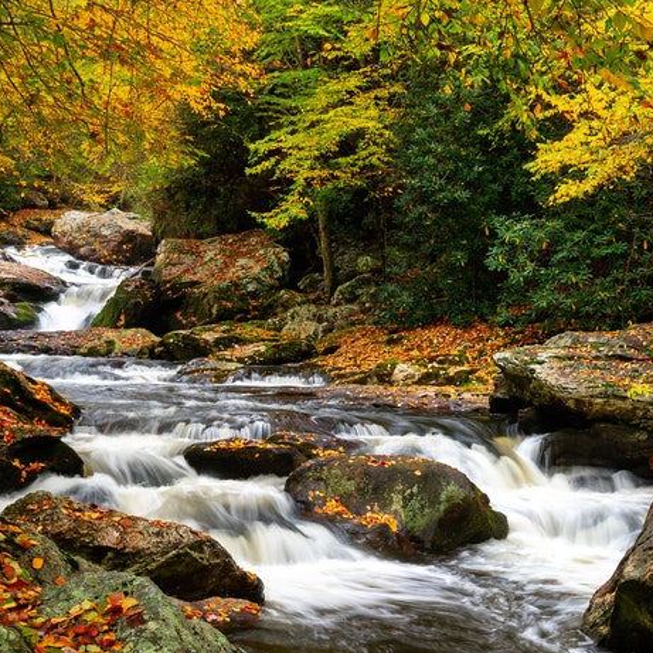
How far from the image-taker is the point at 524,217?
43.4ft

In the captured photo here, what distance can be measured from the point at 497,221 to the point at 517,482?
247 inches

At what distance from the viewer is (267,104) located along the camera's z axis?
61.1 ft

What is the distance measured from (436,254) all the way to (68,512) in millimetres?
11800

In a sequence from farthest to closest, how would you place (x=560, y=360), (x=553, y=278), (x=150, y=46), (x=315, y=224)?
(x=315, y=224)
(x=553, y=278)
(x=560, y=360)
(x=150, y=46)

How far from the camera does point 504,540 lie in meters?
7.26

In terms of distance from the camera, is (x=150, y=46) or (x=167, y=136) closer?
(x=150, y=46)

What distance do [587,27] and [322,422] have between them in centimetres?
675

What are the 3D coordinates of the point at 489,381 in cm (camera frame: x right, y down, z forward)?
(301, 102, 1218)

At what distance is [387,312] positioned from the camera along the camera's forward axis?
1590cm

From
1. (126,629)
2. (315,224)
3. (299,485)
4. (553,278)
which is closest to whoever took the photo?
(126,629)

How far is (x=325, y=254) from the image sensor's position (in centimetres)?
1783

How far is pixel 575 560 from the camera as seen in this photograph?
22.5ft

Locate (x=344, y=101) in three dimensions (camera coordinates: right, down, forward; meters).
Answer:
(0.45, -5.48, 16.13)

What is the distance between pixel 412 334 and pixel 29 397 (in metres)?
8.94

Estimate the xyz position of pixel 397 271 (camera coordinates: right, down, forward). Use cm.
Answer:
(175, -136, 1627)

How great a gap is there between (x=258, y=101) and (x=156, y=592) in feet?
54.7

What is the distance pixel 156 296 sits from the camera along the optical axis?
19.5 metres

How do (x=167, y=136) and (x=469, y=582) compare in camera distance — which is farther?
(x=167, y=136)

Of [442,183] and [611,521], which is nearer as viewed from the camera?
[611,521]

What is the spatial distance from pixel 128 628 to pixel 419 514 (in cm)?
509

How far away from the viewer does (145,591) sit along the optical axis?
2351 millimetres

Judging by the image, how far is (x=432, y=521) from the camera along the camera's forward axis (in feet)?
22.4
